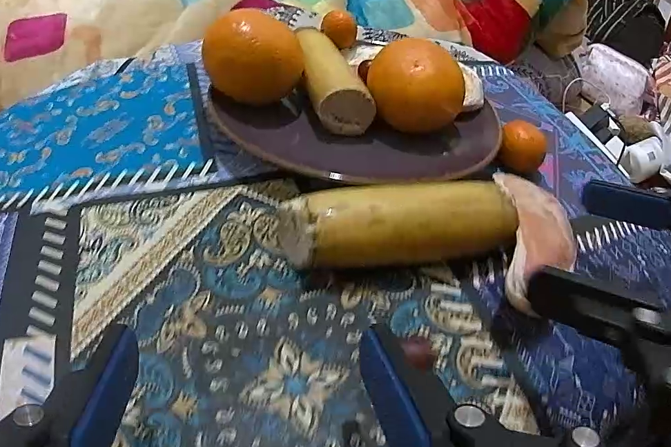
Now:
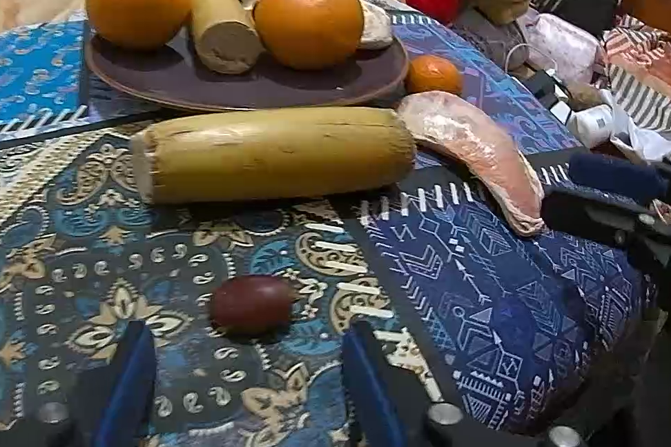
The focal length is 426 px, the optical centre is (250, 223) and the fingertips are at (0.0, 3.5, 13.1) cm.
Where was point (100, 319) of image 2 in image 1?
[268, 374]
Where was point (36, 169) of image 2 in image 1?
[177, 226]
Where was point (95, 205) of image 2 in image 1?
[245, 266]
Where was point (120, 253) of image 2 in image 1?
[277, 313]
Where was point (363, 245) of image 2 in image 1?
[477, 304]
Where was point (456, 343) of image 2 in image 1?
[549, 386]
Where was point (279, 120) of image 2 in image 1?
[415, 198]
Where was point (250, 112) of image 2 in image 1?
[388, 188]
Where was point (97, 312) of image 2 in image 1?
[265, 368]
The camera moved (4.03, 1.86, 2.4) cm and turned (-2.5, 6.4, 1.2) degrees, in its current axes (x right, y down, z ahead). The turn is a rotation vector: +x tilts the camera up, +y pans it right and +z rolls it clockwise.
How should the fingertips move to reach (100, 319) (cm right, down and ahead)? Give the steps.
Match in image 1: (268, 374)
Lens distortion: too large to triangulate
Estimated depth ≈ 13.1 cm
Right of the camera ≈ -4.9 cm
Down from the camera ≈ 3.1 cm
Offset = (right, down, depth) - fingertips = (-4.9, 3.1, 13.1) - (0.0, 3.5, 13.1) = (-4.9, -0.4, 0.0) cm
Between the fingers? maybe
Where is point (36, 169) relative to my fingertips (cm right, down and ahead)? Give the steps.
Match in image 1: (177, 226)
Lens distortion: too large to triangulate
Estimated depth ≈ 18.0 cm
Right of the camera ≈ -10.0 cm
Down from the camera ≈ -2.5 cm
Offset = (right, down, depth) - fingertips = (-10.0, -2.5, 18.0) - (0.0, 3.5, 13.1) = (-10.0, -6.0, 4.9) cm
Between the fingers? no
